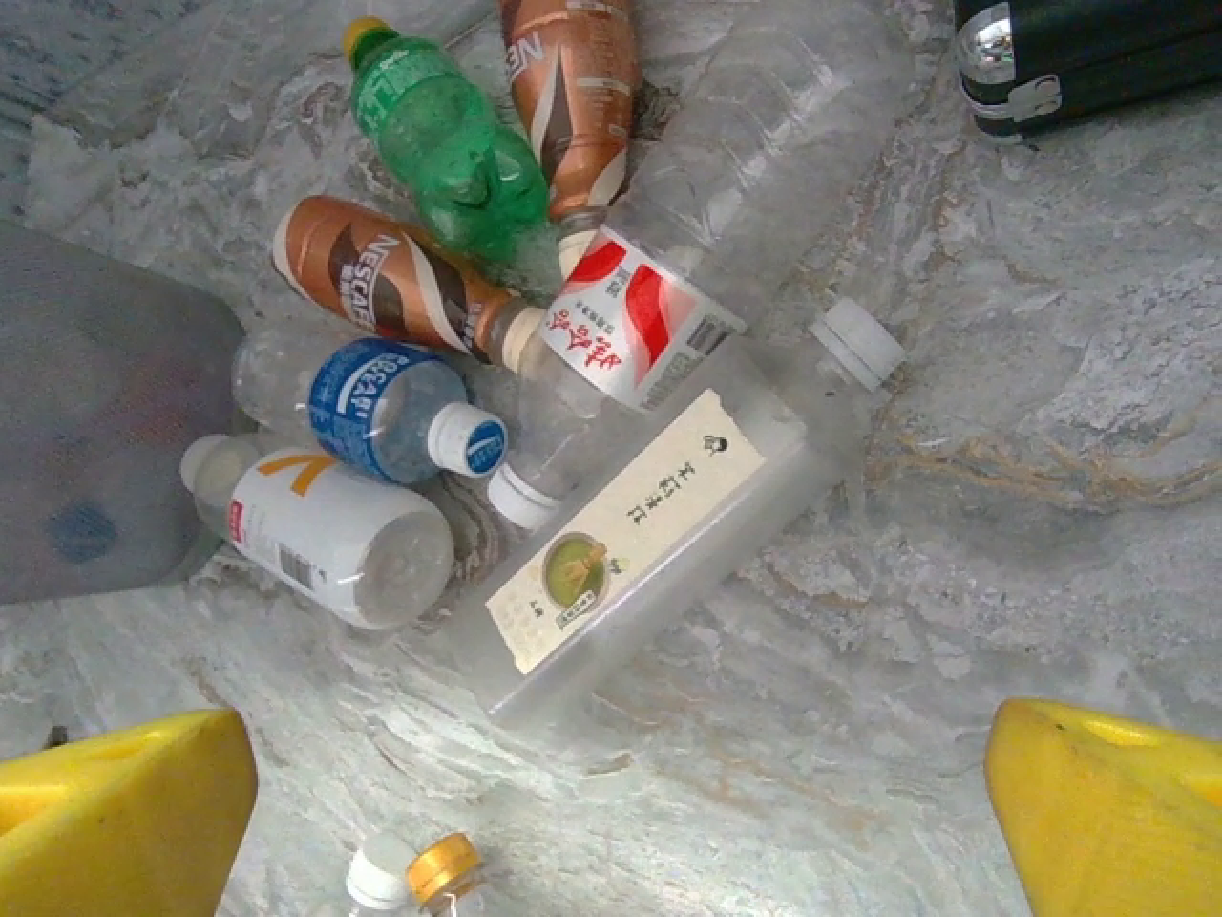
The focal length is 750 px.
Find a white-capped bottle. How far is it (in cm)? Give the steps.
Pixel: (363, 545)
Endpoints: (283, 581), (341, 465)
Span in pixels = √((341 − 283)² + (581 − 465)²) = 130 px
Actual span ≈ 6.0 cm
Distance = focal length × actual span ÷ span in pixels = 750 × 6.0 ÷ 130 = 34.6 cm
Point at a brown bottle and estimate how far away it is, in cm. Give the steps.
Pixel: (371, 268)
Endpoints: (379, 334), (426, 236)
Span in pixels = √((426 − 379)² + (334 − 236)²) = 109 px
Actual span ≈ 5.2 cm
Distance = focal length × actual span ÷ span in pixels = 750 × 5.2 ÷ 109 = 35.8 cm
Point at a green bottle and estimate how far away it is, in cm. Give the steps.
Pixel: (472, 176)
Endpoints: (394, 173), (482, 94)
Span in pixels = √((482 − 394)² + (173 − 94)²) = 118 px
Actual span ≈ 5.6 cm
Distance = focal length × actual span ÷ span in pixels = 750 × 5.6 ÷ 118 = 35.6 cm
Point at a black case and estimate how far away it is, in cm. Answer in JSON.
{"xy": [1041, 62], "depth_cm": 21.2}
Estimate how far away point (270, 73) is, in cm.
50.9
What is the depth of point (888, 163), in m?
0.29
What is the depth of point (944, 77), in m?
0.28
